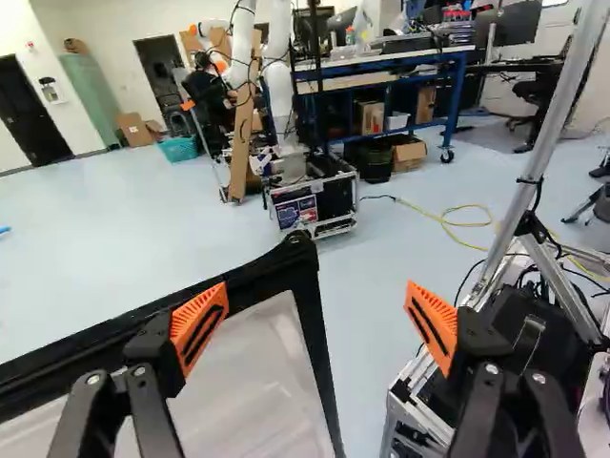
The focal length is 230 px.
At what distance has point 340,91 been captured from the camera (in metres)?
1.95

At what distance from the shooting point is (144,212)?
7.493ft

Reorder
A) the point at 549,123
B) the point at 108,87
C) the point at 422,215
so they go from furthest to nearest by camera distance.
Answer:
the point at 108,87 → the point at 422,215 → the point at 549,123

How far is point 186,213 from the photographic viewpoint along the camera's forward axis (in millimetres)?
2167

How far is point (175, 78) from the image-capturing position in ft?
16.73

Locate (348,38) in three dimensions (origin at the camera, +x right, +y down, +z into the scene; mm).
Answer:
(276, -1625, 1828)

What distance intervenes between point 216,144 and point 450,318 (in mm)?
3918

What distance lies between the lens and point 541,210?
1.58 metres

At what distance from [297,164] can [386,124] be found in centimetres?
127.5

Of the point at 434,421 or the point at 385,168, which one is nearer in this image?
the point at 434,421

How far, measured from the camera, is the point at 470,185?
1.99 meters

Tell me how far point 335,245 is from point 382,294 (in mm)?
478

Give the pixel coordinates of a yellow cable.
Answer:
(466, 222)

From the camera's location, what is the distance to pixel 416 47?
1902mm

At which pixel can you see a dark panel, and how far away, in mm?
(296,213), 1384 mm

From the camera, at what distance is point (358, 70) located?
1.83 metres

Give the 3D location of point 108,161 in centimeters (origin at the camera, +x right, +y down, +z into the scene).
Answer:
(-393.5, -146.3, 427.1)

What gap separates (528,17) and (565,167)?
202.4 centimetres

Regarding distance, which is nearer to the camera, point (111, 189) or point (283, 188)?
point (283, 188)

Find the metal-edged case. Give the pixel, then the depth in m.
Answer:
(335, 197), 1.417 m
